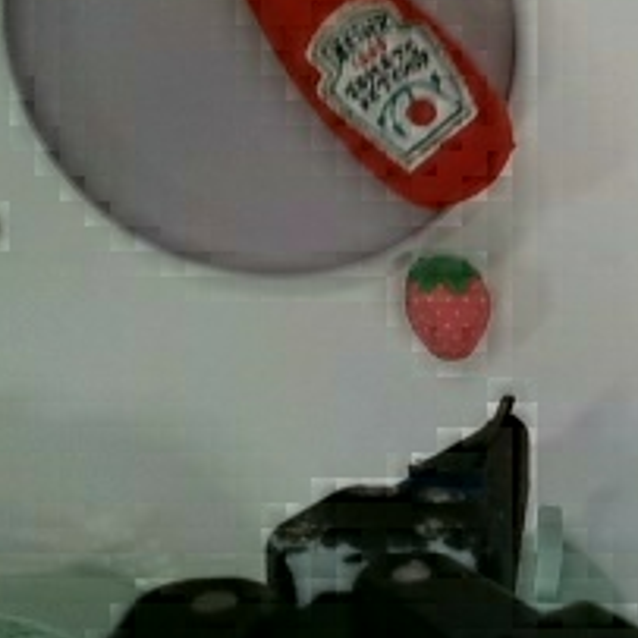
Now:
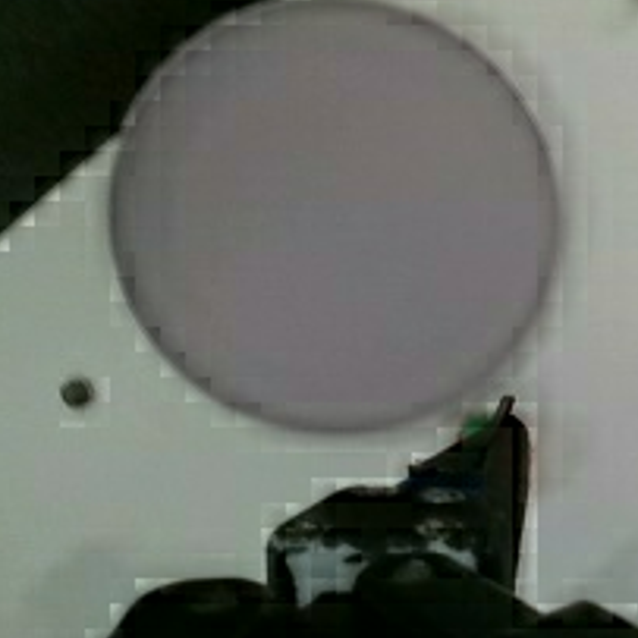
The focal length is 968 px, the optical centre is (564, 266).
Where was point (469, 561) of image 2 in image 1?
on the gripper
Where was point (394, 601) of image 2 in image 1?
on the gripper
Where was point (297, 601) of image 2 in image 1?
on the gripper
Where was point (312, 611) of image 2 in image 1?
on the gripper
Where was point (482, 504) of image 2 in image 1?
on the gripper
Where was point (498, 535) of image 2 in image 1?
on the gripper
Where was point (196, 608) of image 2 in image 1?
on the gripper
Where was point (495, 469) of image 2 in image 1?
on the gripper
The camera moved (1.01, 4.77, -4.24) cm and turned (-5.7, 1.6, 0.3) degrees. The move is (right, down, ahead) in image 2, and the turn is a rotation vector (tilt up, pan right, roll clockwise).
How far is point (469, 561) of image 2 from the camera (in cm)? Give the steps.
Match in image 1: it moves with the camera, so can't triangulate
Estimated depth ≈ 10.9 cm
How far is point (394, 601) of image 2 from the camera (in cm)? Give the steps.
Match in image 1: it moves with the camera, so can't triangulate
Estimated depth ≈ 9.7 cm
